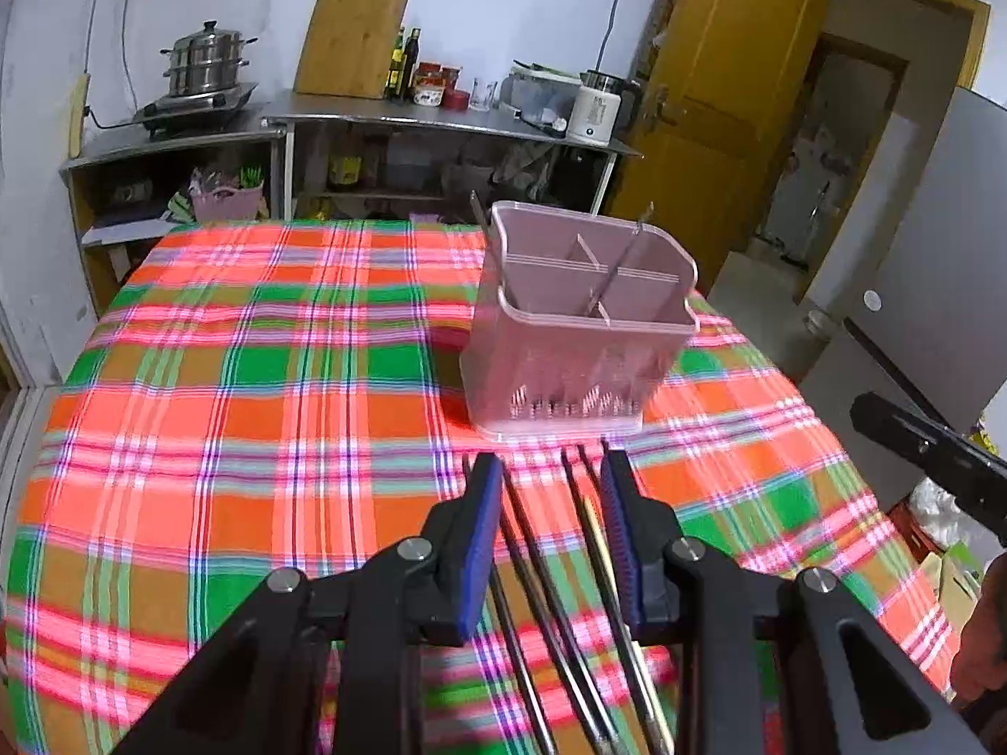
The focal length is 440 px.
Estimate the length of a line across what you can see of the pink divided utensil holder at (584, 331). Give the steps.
Real span ≈ 17.2 cm
Opposite edges: (563, 436), (601, 216)
Span in pixels = √((601 - 563)² + (436 - 216)²) = 223 px
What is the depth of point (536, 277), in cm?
28.6
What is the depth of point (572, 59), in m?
1.471
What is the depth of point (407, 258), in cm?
48.9
